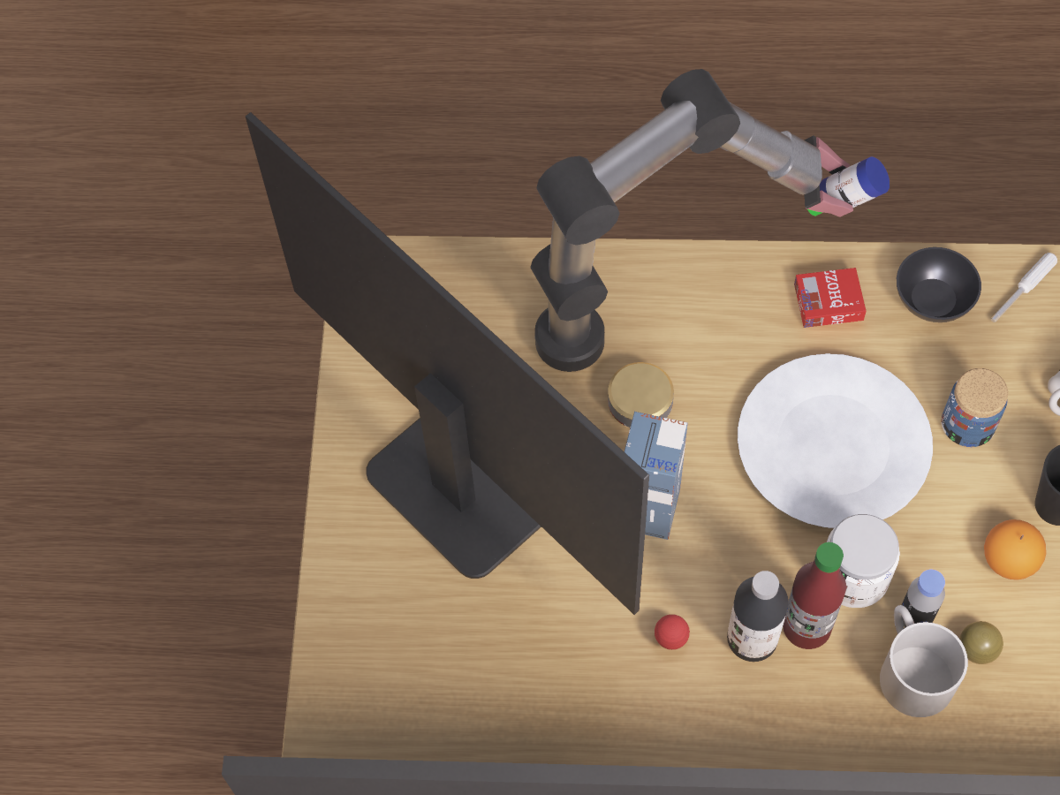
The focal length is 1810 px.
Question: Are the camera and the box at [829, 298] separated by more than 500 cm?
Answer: no

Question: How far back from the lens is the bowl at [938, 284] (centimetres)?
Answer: 243 cm

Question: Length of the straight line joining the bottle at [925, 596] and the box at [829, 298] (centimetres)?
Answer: 46 cm

